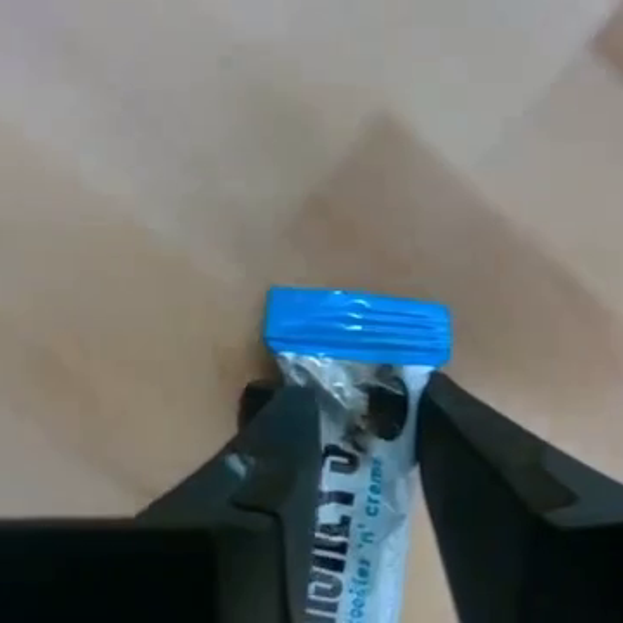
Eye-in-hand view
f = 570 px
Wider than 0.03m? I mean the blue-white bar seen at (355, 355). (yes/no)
no
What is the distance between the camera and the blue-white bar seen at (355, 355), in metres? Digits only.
0.097
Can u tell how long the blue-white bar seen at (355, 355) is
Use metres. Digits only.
0.033
